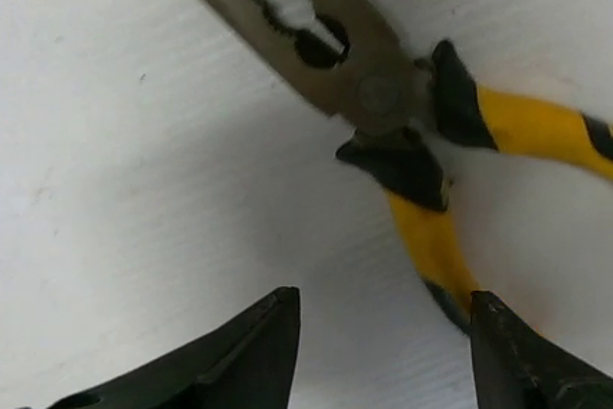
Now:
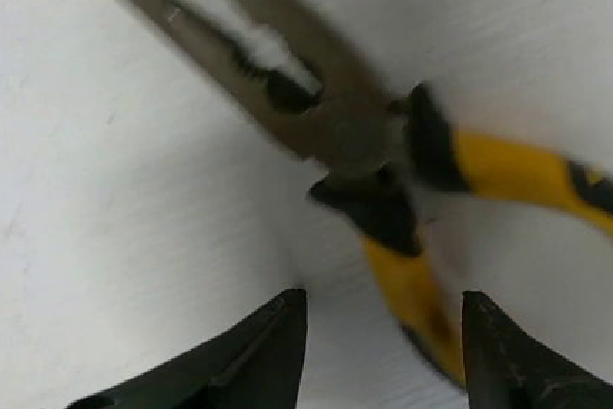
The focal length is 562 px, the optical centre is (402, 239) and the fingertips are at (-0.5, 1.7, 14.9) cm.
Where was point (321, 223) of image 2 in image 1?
[345, 187]
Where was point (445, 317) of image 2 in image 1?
[467, 277]
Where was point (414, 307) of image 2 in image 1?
[438, 265]
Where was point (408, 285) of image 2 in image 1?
[433, 243]
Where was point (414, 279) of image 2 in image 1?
[439, 237]
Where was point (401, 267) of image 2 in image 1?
[427, 224]
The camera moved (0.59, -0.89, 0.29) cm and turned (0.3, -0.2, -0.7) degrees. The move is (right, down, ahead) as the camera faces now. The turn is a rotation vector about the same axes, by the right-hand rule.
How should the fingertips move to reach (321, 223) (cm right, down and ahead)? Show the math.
Same point in image 1: (345, 187)
Lens distortion: small
Without the rotation = (345, 187) rotated by (-0.3, 0.2, 0.7) degrees = (348, 189)
Disparity in y = 189 − 223 = -34 px
Pixels from centre = 189 − 239 = -50 px
Depth = (focal length × move down − pixels from centre × move ahead) / disparity = (562 × (-0.89) − (-50) × 0.29) / (-34) = (-500.18 − (-14.5)) / (-34) = -485.68 / (-34) = 14.3 cm
Right of the camera = (x − centre x) × depth / focal length = (321 − 402) × 14.3 / 562 = -2.1 cm
Down from the camera = (y − centre y) × depth / focal length = (223 − 239) × 14.3 / 562 = -0.4 cm
Offset = (right, down, depth) − fingertips = (-2.1, -0.4, 14.3) − (-0.5, 1.7, 14.9) = (-1.6, -2.1, -0.6) cm
Between the fingers? no
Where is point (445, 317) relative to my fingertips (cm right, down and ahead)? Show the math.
Same point in image 1: (467, 277)
Lens distortion: small
Without the rotation = (467, 277) rotated by (-0.3, 0.2, 0.7) degrees = (469, 281)
Disparity in y = 281 − 317 = -36 px
Pixels from centre = 281 − 239 = 42 px
Depth = (focal length × move down − pixels from centre × move ahead) / disparity = (562 × (-0.89) − 42 × 0.29) / (-36) = (-500.18 − 12.18) / (-36) = -512.36 / (-36) = 14.2 cm
Right of the camera = (x − centre x) × depth / focal length = (445 − 402) × 14.2 / 562 = 1.1 cm
Down from the camera = (y − centre y) × depth / focal length = (317 − 239) × 14.2 / 562 = 2.0 cm
Offset = (right, down, depth) − fingertips = (1.1, 2.0, 14.2) − (-0.5, 1.7, 14.9) = (1.6, 0.3, -0.7) cm
Between the fingers? yes
